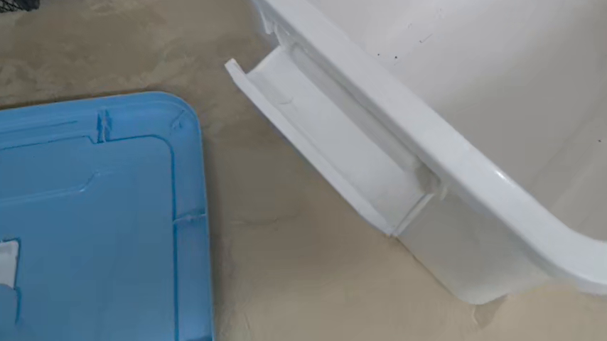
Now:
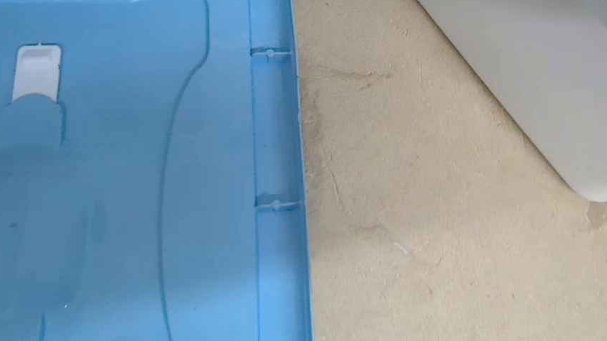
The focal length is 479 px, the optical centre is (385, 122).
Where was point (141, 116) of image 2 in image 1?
[81, 289]
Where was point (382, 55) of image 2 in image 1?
[286, 201]
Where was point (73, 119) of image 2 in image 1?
[26, 301]
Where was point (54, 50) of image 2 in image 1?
[13, 245]
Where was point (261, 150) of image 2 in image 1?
[181, 303]
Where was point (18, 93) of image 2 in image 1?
out of view
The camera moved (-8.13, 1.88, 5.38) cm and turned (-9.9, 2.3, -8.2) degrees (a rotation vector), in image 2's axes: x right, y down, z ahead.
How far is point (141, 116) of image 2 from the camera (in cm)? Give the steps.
In image 1: (81, 289)
Lens distortion: small, but non-square pixels can throw off triangulation
Estimated depth ≈ 23.3 cm
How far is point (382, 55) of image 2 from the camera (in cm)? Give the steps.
In image 1: (286, 201)
Lens distortion: small
Without the rotation = (286, 201) rotated by (9.9, -2.3, 8.2) degrees = (263, 102)
Shift in x = 263 - 382 = -119 px
Pixels from centre = 263 - 385 = -122 px
Depth = (focal length * move right - pixels from centre * move ahead) / shift = (479 * (-8.13) - (-122) * 5.38) / (-119) = (-3894.27 - (-656.36)) / (-119) = -3237.91 / (-119) = 27.2 cm
